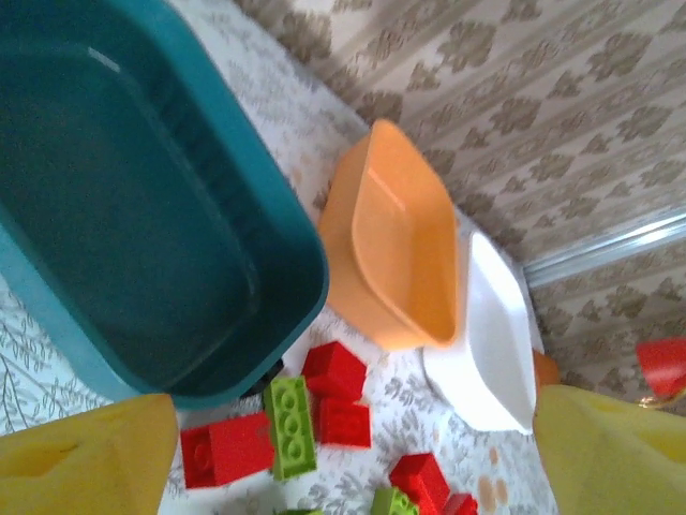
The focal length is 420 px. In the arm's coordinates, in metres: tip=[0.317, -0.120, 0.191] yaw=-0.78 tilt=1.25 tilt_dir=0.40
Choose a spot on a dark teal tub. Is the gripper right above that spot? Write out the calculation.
Dark teal tub: at (161, 249)
Where the gripper would land: (68, 484)
Offset right in the picture: about 0.008 m
Offset up in the picture: about 0.134 m
Picture right, in the arm's axes = (cos(yaw), sin(yaw)) = (cos(-0.78), sin(-0.78)) = (0.711, -0.703)
Picture up, in the arm's axes = (-sin(yaw), cos(yaw)) = (0.703, 0.711)
Move = offset right * picture right + offset up * picture up = 0.008 * (0.711, -0.703) + 0.134 * (0.703, 0.711) = (0.100, 0.090) m
Goal = tip + move = (0.317, -0.120) + (0.100, 0.090) = (0.417, -0.030) m
Length of the move = sqrt(0.100^2 + 0.090^2) = 0.135 m
Lined up (within 0.02 m)? 0.135 >= 0.02, so no
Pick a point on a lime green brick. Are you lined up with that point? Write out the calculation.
Lime green brick: at (286, 407)
Where the gripper would land: (68, 484)
Offset right in the picture: about 0.121 m
Offset up in the picture: about 0.058 m
Picture right, in the arm's axes = (cos(yaw), sin(yaw)) = (cos(-0.78), sin(-0.78)) = (0.711, -0.703)
Picture up, in the arm's axes = (-sin(yaw), cos(yaw)) = (0.703, 0.711)
Move = offset right * picture right + offset up * picture up = 0.121 * (0.711, -0.703) + 0.058 * (0.703, 0.711) = (0.127, -0.044) m
Goal = tip + move = (0.317, -0.120) + (0.127, -0.044) = (0.444, -0.164) m
Length of the move = sqrt(0.127^2 + (-0.044)^2) = 0.134 m
Lined up (within 0.02 m)? 0.134 >= 0.02, so no
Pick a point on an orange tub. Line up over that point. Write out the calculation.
Orange tub: at (387, 224)
Where the gripper would land: (68, 484)
Offset right in the picture: about 0.253 m
Offset up in the picture: about 0.301 m
Picture right, in the arm's axes = (cos(yaw), sin(yaw)) = (cos(-0.78), sin(-0.78)) = (0.711, -0.703)
Picture up, in the arm's axes = (-sin(yaw), cos(yaw)) = (0.703, 0.711)
Move = offset right * picture right + offset up * picture up = 0.253 * (0.711, -0.703) + 0.301 * (0.703, 0.711) = (0.391, 0.036) m
Goal = tip + move = (0.317, -0.120) + (0.391, 0.036) = (0.708, -0.084) m
Length of the move = sqrt(0.391^2 + 0.036^2) = 0.393 m
Lined up before moving (within 0.02 m)? 0.393 >= 0.02, so no
